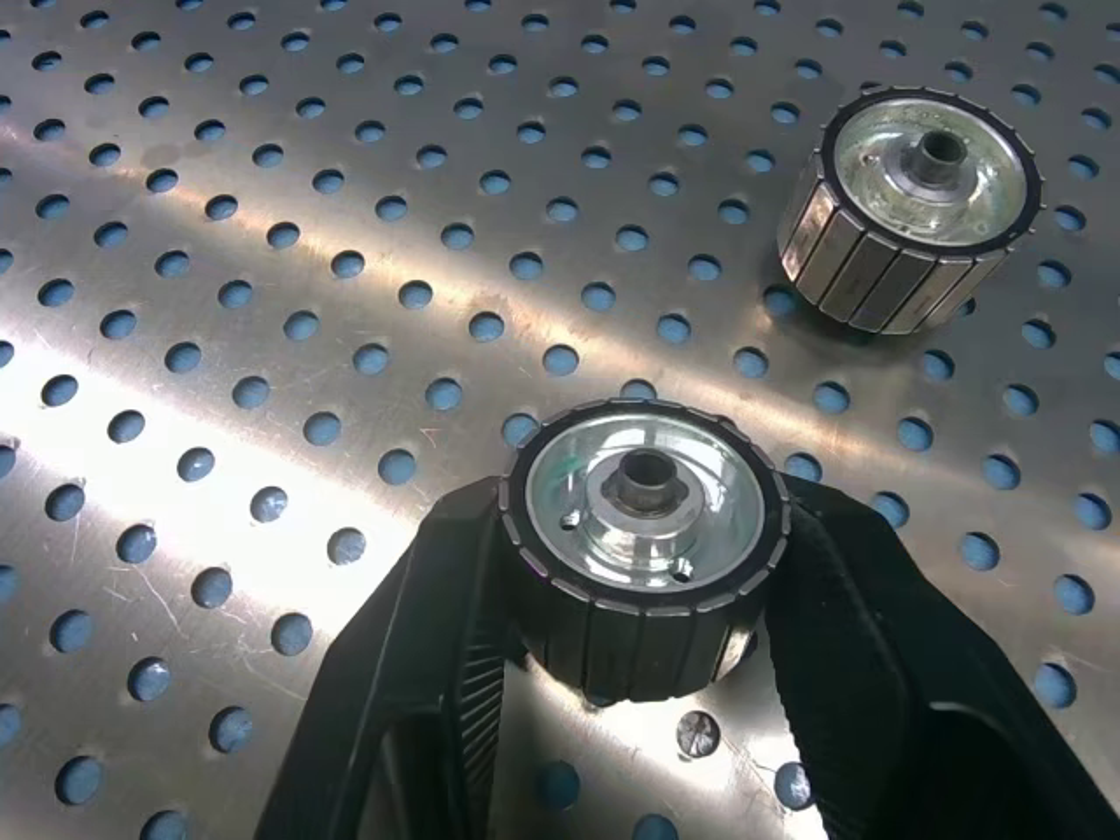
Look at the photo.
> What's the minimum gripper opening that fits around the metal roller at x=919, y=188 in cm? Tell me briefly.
I'd say 3.4 cm.
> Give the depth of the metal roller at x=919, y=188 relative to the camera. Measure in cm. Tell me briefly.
Looks like 11.5 cm.
